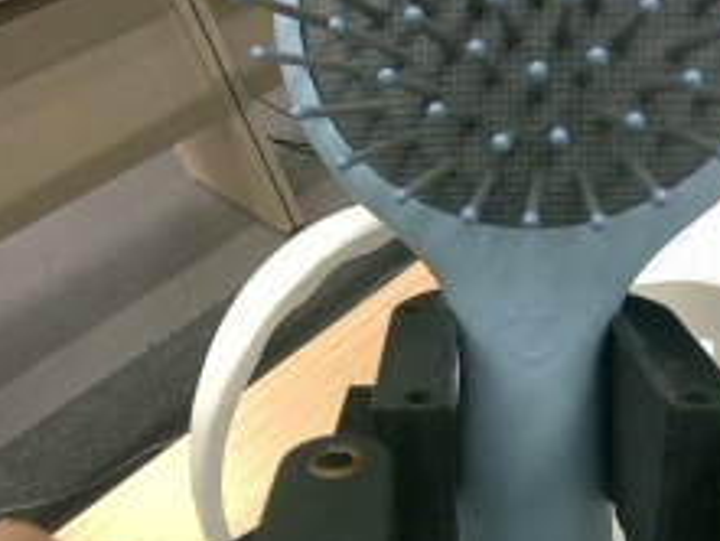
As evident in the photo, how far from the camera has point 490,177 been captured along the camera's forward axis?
8.5cm

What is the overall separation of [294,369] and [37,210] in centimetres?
127.8

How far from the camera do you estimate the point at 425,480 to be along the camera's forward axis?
7.6 centimetres

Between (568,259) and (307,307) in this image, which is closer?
(568,259)

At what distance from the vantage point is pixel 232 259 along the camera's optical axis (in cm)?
181.6

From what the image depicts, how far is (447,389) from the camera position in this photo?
0.256 feet

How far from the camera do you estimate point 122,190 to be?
2325 millimetres

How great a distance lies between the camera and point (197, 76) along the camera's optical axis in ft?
5.19

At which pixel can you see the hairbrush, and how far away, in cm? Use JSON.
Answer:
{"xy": [545, 399], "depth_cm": 8.9}

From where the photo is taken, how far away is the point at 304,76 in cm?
8.9

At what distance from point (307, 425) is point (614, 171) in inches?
10.97

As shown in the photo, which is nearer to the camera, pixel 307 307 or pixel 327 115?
pixel 327 115

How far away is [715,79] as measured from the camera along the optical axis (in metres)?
0.08

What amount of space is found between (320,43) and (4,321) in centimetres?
203.4

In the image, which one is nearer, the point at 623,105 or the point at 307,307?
the point at 623,105

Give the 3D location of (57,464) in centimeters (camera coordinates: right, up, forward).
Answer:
(-57.1, -37.2, 143.4)

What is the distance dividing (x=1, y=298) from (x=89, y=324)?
0.39m

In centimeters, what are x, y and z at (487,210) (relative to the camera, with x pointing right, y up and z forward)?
(1.6, 0.7, 8.7)
